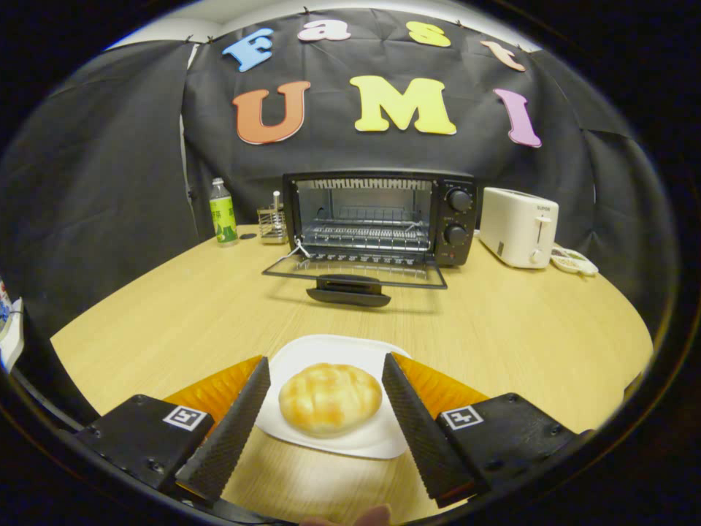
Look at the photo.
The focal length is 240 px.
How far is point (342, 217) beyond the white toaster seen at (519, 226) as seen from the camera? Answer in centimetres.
Point (342, 217) sits 21.3 cm further back.
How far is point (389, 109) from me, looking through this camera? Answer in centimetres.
Estimated at 62.9 cm.
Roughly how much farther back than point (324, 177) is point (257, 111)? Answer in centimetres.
That's about 28.2 cm.
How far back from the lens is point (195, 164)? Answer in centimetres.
About 74.0 cm.
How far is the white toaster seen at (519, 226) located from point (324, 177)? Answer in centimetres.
~37.5 cm
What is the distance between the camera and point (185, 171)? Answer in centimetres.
73.3 cm or so.
